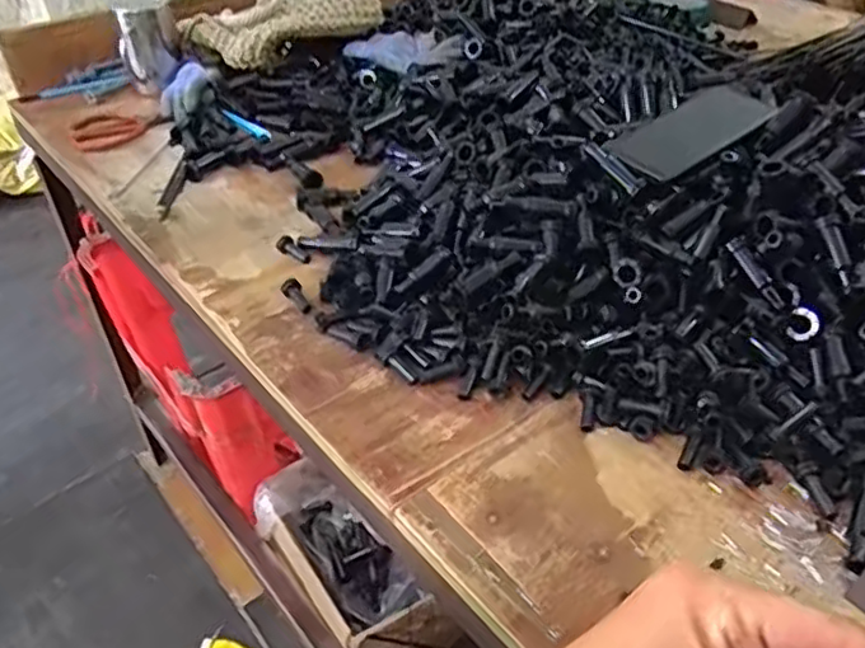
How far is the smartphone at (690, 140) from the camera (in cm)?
69.7
